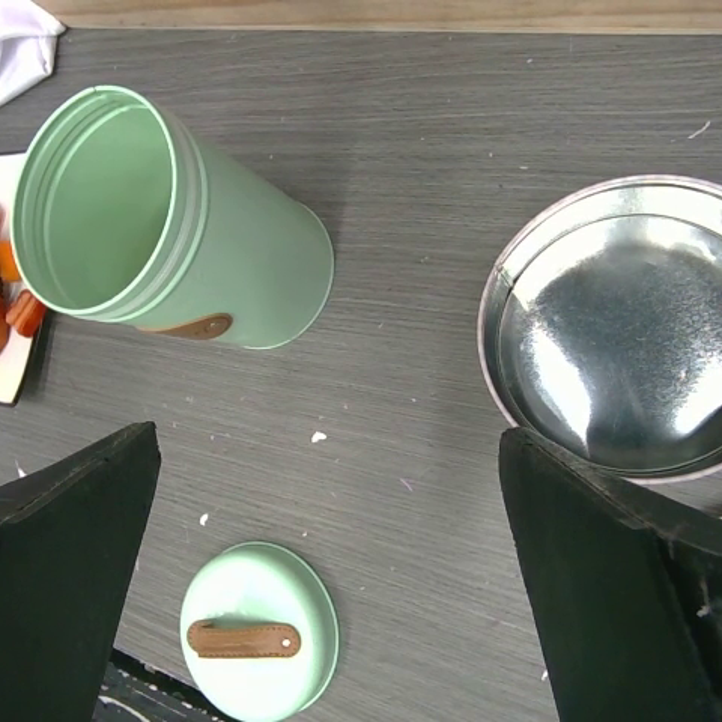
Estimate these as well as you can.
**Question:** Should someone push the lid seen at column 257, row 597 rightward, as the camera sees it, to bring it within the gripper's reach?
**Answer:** yes

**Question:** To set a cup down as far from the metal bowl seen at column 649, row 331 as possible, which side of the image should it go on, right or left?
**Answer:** left

